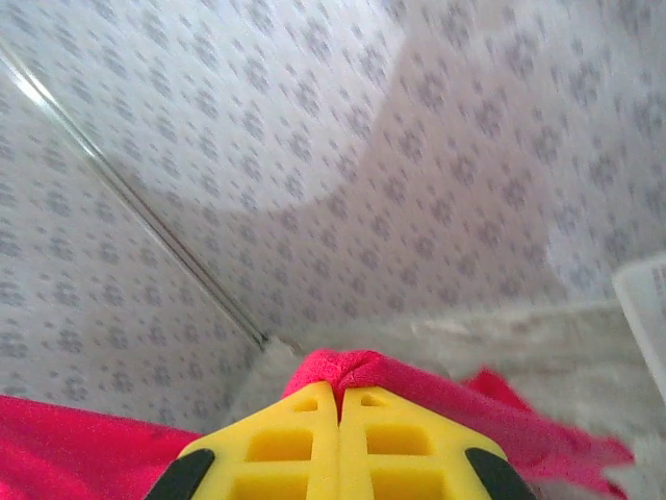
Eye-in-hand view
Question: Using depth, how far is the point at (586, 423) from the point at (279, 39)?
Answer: ~676 mm

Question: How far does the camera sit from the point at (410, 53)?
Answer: ~532 mm

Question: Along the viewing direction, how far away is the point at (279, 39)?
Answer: ~571 mm

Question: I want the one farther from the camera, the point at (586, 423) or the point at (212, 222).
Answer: The point at (212, 222)

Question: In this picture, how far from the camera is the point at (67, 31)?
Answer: ~665 mm

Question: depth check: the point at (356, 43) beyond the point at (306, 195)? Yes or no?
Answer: No

